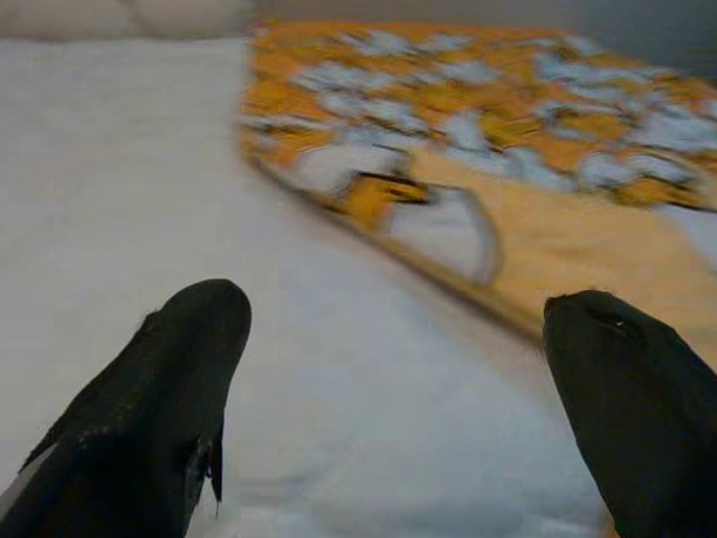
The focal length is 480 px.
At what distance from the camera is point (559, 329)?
3.81 inches

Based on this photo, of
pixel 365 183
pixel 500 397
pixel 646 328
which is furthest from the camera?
pixel 365 183

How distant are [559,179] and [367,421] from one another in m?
0.401

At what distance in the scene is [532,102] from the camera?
2.711ft

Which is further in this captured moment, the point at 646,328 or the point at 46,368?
the point at 46,368

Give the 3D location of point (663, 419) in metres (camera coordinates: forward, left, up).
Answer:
(0.065, -0.042, -0.021)

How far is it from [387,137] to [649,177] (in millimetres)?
330

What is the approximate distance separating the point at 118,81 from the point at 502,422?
0.879 meters

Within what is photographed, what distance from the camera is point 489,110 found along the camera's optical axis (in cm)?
76.7

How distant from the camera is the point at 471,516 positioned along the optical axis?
1.028 ft

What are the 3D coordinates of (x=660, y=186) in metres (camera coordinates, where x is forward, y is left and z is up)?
(0.560, -0.353, 0.096)

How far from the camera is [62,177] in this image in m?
0.573

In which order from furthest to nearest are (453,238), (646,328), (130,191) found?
(130,191), (453,238), (646,328)

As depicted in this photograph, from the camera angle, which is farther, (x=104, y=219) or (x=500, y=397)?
(x=104, y=219)

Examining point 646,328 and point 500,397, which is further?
point 500,397

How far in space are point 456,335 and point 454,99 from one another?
546mm

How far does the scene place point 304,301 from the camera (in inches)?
16.29

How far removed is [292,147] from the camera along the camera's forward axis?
22.25 inches

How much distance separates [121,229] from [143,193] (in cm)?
7.6

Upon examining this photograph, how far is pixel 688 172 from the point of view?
591 mm

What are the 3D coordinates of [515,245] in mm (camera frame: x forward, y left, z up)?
(378, -123, 19)

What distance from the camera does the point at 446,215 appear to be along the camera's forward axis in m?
0.414

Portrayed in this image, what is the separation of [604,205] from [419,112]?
41.0 centimetres
